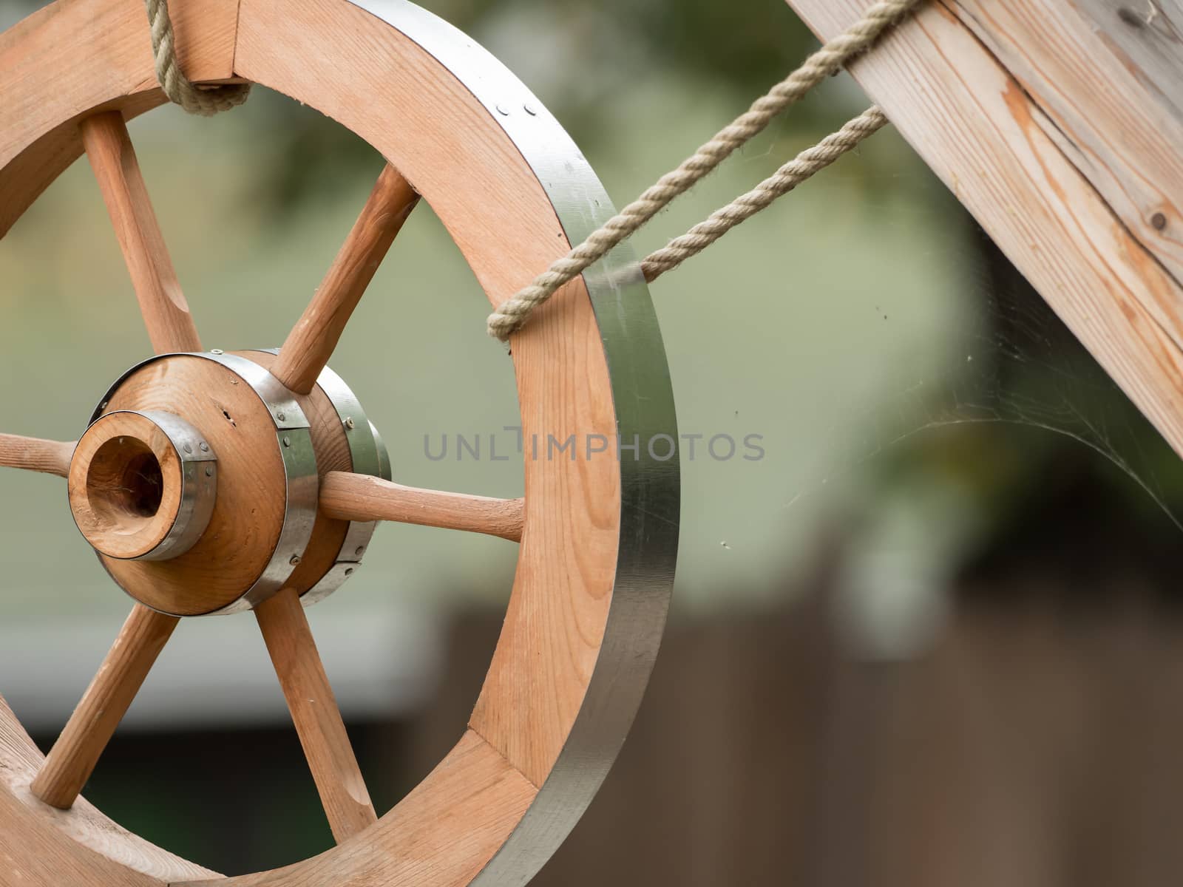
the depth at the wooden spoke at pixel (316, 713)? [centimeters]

76.5 centimeters

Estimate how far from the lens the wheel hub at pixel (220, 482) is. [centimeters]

75.7 centimeters

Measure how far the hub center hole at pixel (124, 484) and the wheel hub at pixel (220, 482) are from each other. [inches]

2.0 inches

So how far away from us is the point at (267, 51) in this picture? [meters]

0.734 meters

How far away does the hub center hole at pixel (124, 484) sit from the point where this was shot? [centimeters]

77.5 centimeters

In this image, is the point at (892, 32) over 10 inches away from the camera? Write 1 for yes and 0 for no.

1

